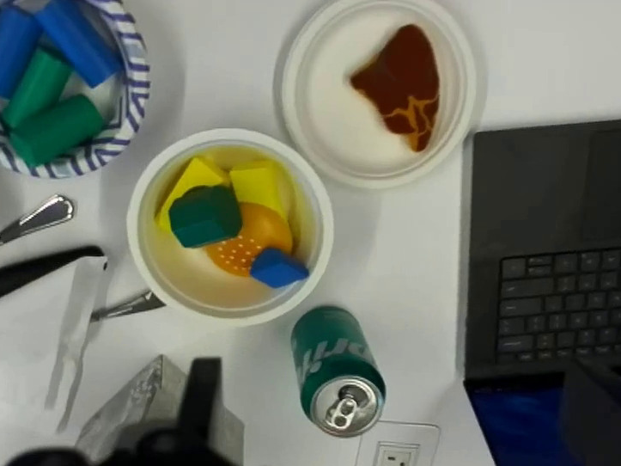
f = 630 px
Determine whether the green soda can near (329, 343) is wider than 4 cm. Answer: Yes
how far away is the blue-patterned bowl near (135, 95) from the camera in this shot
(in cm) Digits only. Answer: 45.3
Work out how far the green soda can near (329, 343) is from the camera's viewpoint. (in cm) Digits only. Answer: 51.0
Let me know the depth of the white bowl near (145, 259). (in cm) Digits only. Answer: 48.6
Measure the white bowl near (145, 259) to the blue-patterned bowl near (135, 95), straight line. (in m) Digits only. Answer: 0.119
